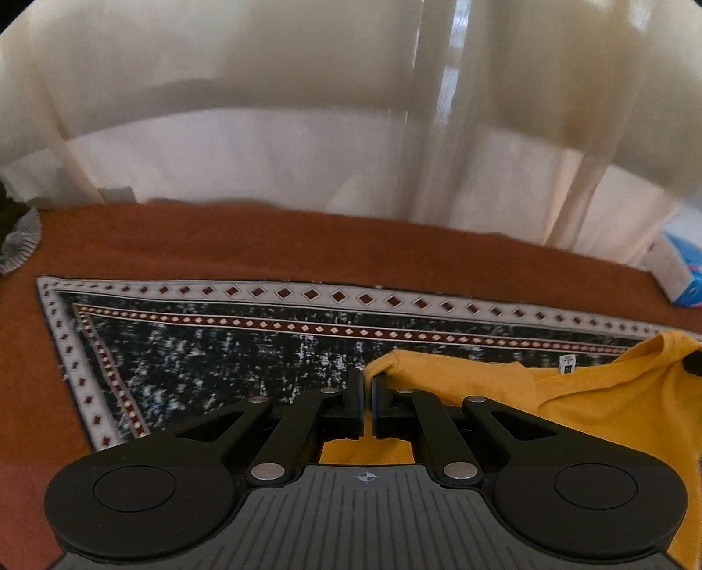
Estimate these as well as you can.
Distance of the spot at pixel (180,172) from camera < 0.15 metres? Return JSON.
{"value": false}
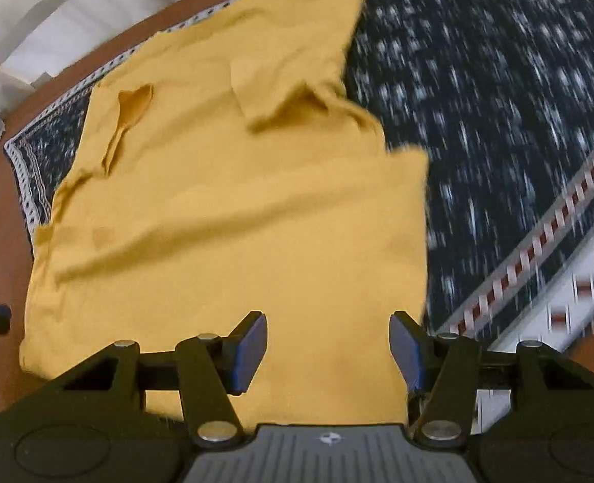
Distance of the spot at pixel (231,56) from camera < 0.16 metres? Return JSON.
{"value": false}
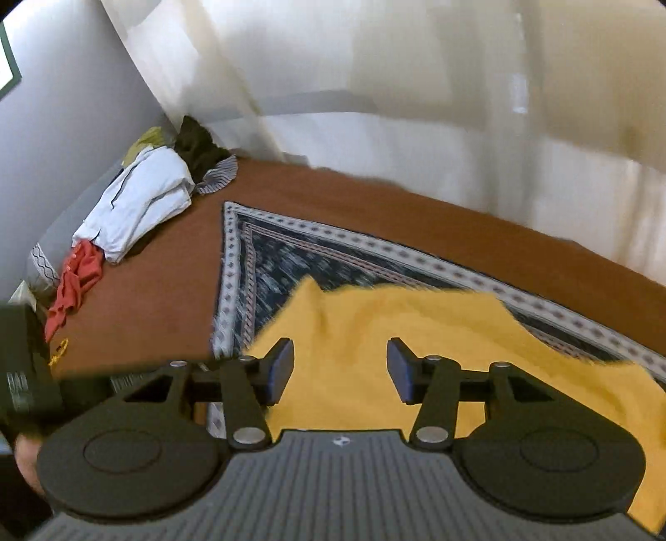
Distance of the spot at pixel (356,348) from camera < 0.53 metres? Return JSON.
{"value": true}
